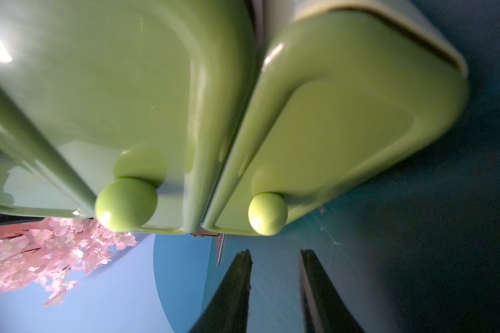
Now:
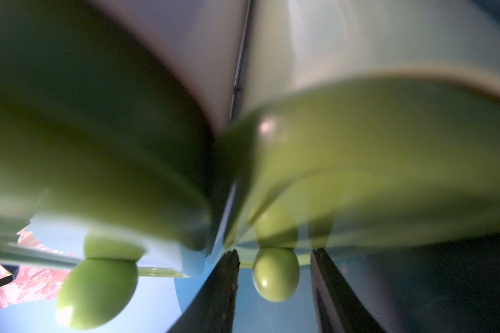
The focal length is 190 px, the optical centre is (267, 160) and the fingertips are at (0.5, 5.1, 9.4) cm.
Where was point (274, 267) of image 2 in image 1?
[266, 204]
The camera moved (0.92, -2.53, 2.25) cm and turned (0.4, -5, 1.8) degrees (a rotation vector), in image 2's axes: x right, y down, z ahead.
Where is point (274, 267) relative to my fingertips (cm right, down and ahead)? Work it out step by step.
Match in image 1: (266, 204)
Lens distortion: small
Corrected for the turn = (266, 204) rotated by (-0.4, 5, -1.8) degrees = (284, 205)
Parallax in y = 205 - 267 = -62 px
Pixels from centre = 205 - 160 = 45 px
Depth = (focal length · move down - pixels from centre · move ahead) / parallax = (190 · (-2.53) - 45 · 2.25) / (-62) = (-480.7 - 101.25) / (-62) = -581.95 / (-62) = 9.4 cm
Right of the camera ≈ 0.4 cm
Down from the camera ≈ 5.0 cm
From the fingertips = (right, down, depth) - fingertips = (0.4, 5.0, 9.4) - (0.5, 5.1, 9.4) = (-0.1, -0.1, 0.0) cm
If I closed now, would that point be between the fingertips? yes
